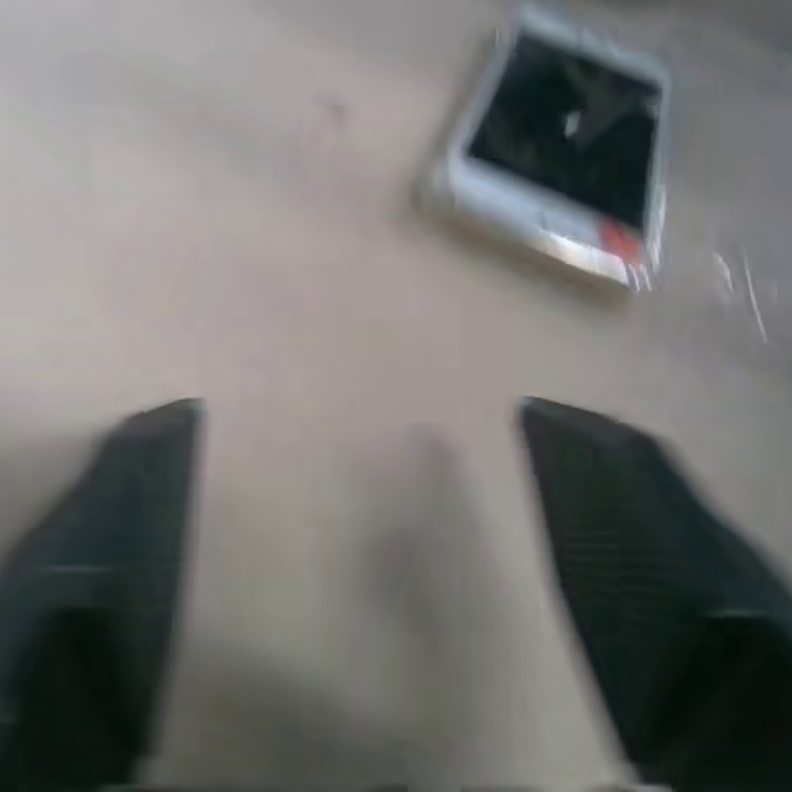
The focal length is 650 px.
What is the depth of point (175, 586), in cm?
8.2
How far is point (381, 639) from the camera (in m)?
0.10
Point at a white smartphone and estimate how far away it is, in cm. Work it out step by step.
Location: (553, 164)
Edge pixels: (470, 101), (664, 186)
Size in the image = sqrt((664 - 470)^2 + (186 - 101)^2) = 212 px
Real size ≈ 6.0 cm
Distance from the camera = focal length * real size / size in the image = 650 * 6.0 / 212 = 18.4 cm
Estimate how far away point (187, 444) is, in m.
0.09
